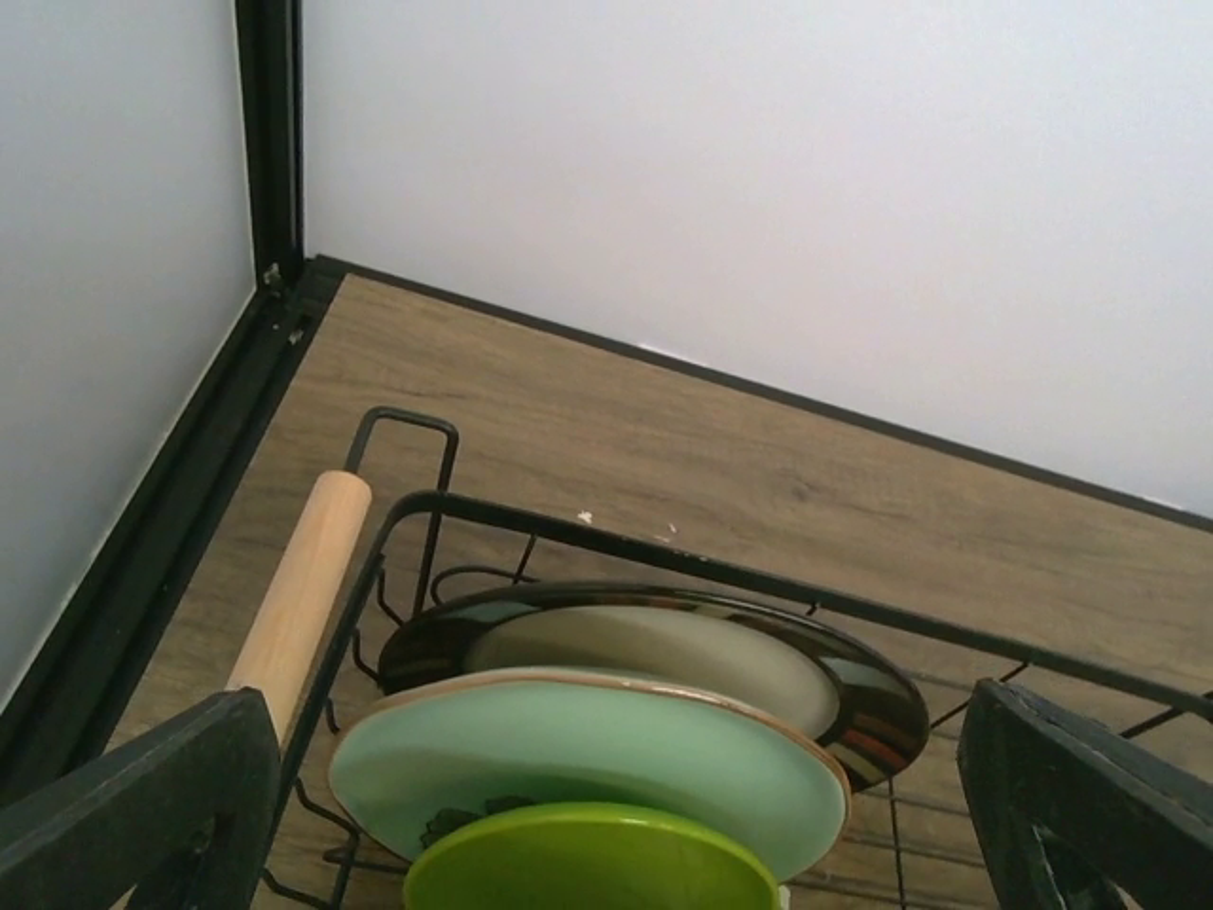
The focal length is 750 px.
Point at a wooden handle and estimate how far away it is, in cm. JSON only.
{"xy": [292, 617], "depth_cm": 20.6}
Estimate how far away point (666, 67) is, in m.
0.469
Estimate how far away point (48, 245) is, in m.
0.326
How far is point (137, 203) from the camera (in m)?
0.389
